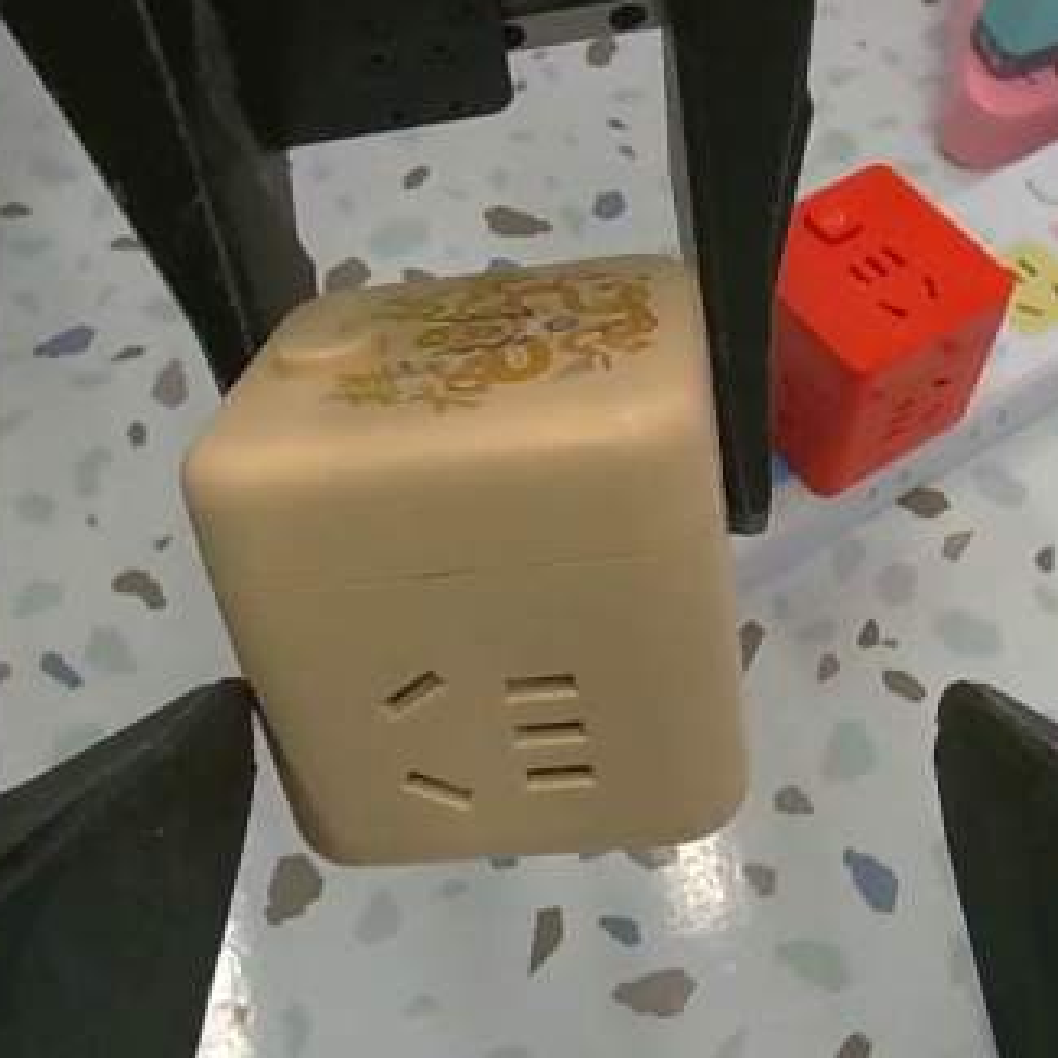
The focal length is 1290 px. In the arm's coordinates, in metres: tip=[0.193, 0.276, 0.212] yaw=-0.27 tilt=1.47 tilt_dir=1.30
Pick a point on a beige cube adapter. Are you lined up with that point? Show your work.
Beige cube adapter: pixel (454, 489)
Where the gripper would land, going straight down: (593, 714)
Offset right in the picture ~ -0.015 m
Offset up in the picture ~ 0.008 m
Picture right, in the arm's axes = (cos(yaw), sin(yaw)) = (cos(-0.27), sin(-0.27)) = (0.964, -0.267)
Picture up, in the arm's axes = (-sin(yaw), cos(yaw)) = (0.267, 0.964)
Move = offset right * picture right + offset up * picture up = -0.015 * (0.964, -0.267) + 0.008 * (0.267, 0.964) = (-0.012, 0.012) m
New position = tip + move = (0.193, 0.276) + (-0.012, 0.012) = (0.181, 0.288) m
Distance to move = sqrt((-0.012)**2 + 0.012**2) = 0.017 m
Lined up (within 0.02 m)? 0.017 < 0.02, so yes
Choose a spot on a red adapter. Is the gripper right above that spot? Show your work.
Red adapter: pixel (887, 297)
Where the gripper would land, going straight down: (593, 714)
Offset right in the picture ~ 0.077 m
Offset up in the picture ~ 0.180 m
Picture right, in the arm's axes = (cos(yaw), sin(yaw)) = (cos(-0.27), sin(-0.27)) = (0.964, -0.267)
Picture up, in the arm's axes = (-sin(yaw), cos(yaw)) = (0.267, 0.964)
Move = offset right * picture right + offset up * picture up = 0.077 * (0.964, -0.267) + 0.180 * (0.267, 0.964) = (0.122, 0.153) m
New position = tip + move = (0.193, 0.276) + (0.122, 0.153) = (0.315, 0.429) m
Distance to move = sqrt(0.122**2 + 0.153**2) = 0.196 m
Lined up (within 0.02 m)? 0.196 >= 0.02, so no
